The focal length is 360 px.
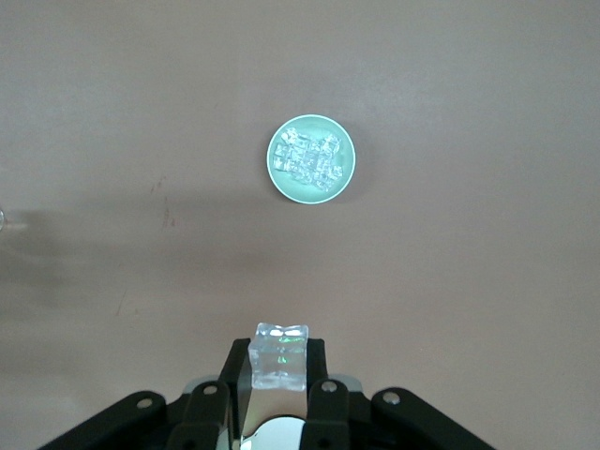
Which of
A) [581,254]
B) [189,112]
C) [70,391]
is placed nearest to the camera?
[189,112]

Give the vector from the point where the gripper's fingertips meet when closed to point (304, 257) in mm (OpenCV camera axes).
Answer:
(15, -5, 481)

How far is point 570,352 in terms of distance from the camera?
677 millimetres

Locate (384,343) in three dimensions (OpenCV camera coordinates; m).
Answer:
(0.156, 0.221, 0.682)

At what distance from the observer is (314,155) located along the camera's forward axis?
578 mm

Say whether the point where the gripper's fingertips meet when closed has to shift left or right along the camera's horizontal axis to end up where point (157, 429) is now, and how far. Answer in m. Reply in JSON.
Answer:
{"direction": "left", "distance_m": 0.032}

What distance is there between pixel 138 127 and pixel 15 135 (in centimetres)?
21.2

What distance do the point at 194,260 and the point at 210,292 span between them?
6.6 centimetres

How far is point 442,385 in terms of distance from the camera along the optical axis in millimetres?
701

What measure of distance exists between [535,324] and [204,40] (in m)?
0.76

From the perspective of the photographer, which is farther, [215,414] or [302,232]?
[302,232]

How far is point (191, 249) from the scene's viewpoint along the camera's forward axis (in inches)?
25.45

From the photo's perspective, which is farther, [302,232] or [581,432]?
[581,432]

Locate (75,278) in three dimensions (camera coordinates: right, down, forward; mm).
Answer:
(-419, 97, 665)

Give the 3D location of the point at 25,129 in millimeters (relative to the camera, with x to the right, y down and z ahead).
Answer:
(-464, -162, 603)

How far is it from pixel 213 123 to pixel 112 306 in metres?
0.39

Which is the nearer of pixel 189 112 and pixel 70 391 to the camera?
pixel 189 112

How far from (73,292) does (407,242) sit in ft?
2.03

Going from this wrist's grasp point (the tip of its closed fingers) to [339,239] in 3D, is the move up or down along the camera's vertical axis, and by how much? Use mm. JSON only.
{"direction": "up", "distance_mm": 37}

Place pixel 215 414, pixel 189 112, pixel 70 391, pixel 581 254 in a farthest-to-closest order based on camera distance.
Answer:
pixel 70 391, pixel 581 254, pixel 189 112, pixel 215 414

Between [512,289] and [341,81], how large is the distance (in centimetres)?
47.4

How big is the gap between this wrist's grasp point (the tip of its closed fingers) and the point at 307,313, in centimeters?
51.7

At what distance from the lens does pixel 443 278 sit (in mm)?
648

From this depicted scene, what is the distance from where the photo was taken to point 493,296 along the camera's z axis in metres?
0.65

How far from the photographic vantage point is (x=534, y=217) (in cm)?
61.9

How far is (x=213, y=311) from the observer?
0.67m

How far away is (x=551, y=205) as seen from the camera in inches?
24.12
